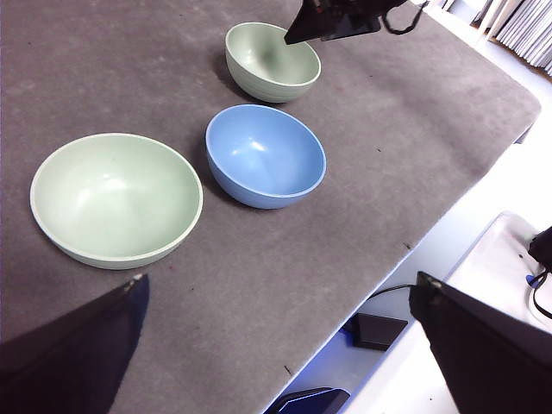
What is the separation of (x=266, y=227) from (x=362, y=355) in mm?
354

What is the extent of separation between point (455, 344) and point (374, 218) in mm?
404

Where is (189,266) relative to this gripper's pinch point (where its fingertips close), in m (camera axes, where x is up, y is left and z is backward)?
(-0.030, 0.090, -0.246)

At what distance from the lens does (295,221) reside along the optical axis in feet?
1.48

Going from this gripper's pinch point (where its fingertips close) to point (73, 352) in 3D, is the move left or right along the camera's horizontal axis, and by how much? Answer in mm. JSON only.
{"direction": "left", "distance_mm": 40}

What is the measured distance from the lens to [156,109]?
0.49m

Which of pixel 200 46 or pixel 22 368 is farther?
pixel 200 46

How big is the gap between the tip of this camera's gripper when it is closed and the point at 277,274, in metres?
0.27

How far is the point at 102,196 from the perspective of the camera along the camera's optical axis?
1.260ft

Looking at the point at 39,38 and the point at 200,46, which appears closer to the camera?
the point at 39,38

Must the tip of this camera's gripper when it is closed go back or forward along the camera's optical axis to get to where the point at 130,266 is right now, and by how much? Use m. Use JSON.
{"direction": "forward", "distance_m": 0.206}

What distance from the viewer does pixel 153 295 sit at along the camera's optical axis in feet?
1.16

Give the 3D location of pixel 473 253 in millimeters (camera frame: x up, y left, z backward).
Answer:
(-61, -258, -529)

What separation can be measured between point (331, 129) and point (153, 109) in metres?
0.24

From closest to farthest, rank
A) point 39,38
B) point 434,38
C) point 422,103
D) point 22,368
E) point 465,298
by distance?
point 22,368, point 465,298, point 39,38, point 422,103, point 434,38

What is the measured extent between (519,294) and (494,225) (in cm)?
11.0

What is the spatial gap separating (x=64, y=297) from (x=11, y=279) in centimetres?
4.5

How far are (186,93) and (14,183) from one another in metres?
0.23

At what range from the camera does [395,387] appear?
53 mm

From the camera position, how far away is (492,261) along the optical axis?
530 millimetres

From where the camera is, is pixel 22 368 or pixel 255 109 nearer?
pixel 22 368

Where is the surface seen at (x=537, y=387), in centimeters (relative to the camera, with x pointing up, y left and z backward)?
(-3.2, -4.5, -6.9)

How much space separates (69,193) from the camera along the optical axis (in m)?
0.36

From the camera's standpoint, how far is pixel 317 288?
407 millimetres

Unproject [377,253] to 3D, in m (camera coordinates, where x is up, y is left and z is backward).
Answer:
(-0.053, -0.111, -0.459)

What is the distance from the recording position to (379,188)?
20.73 inches

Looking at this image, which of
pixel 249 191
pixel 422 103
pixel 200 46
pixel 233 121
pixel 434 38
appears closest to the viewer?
pixel 249 191
